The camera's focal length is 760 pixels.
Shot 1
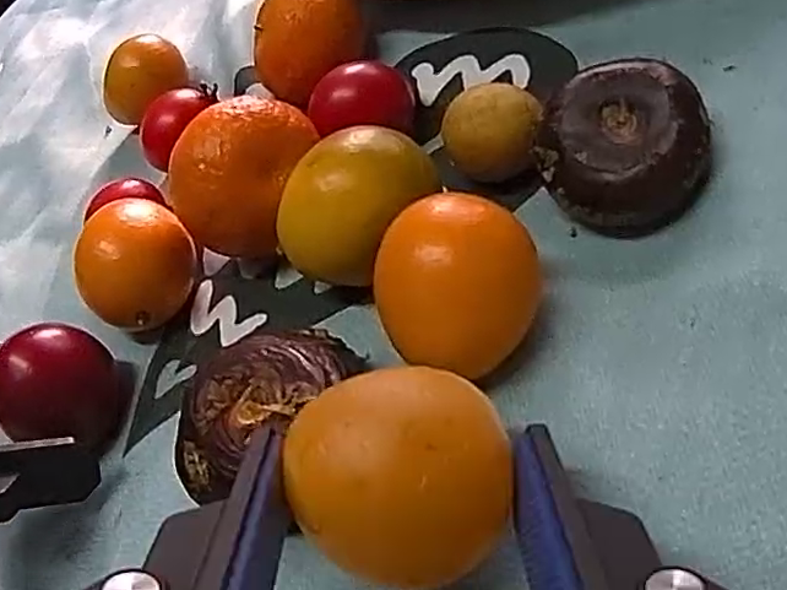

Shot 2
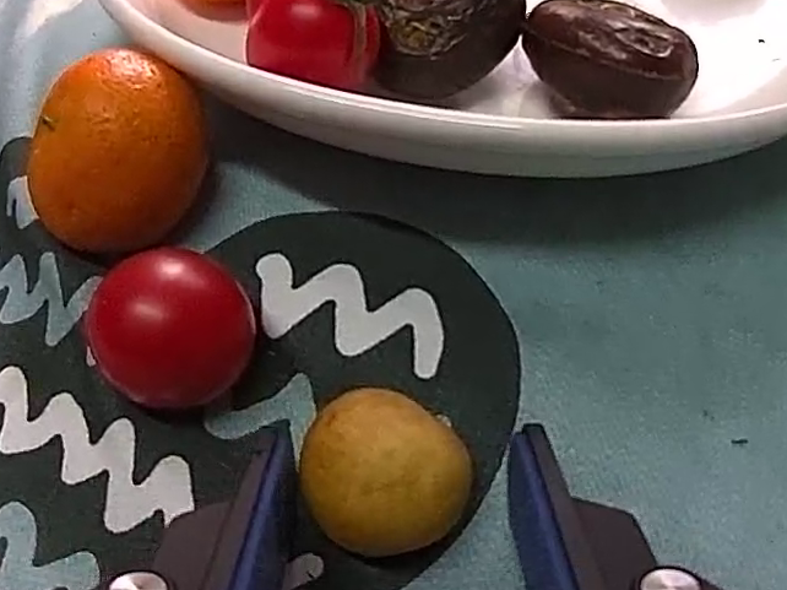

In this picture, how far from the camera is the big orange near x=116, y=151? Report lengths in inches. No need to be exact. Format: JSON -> {"value_in": 6}
